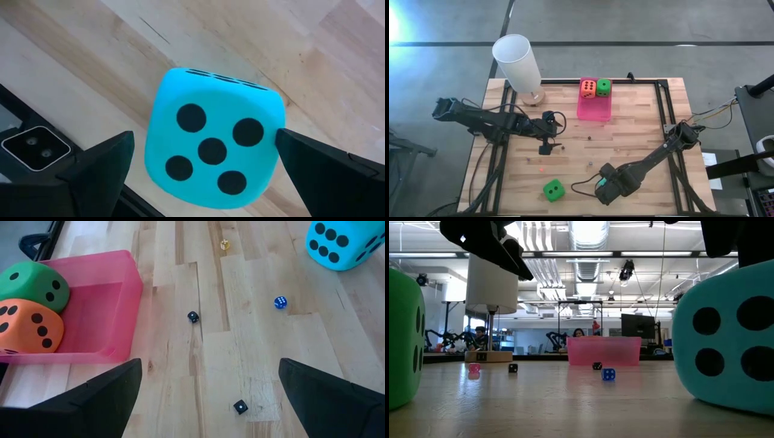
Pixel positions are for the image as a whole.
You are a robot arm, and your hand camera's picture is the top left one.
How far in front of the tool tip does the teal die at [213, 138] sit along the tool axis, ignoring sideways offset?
0.2 inches
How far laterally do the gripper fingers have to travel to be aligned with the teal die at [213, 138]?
right by 0.1 inches
